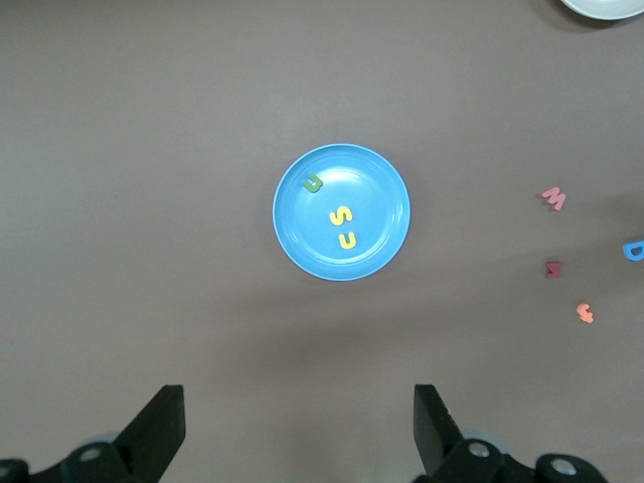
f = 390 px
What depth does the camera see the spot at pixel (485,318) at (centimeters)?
About 60.8 centimeters.

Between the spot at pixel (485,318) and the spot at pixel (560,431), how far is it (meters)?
Close to 0.237 meters.

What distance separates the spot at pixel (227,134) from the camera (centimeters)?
56.8 centimeters, roughly.

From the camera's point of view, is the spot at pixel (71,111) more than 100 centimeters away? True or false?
False.

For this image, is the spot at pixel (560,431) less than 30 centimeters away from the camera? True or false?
False.

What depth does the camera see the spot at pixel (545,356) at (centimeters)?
Its depth is about 61.7 centimeters.

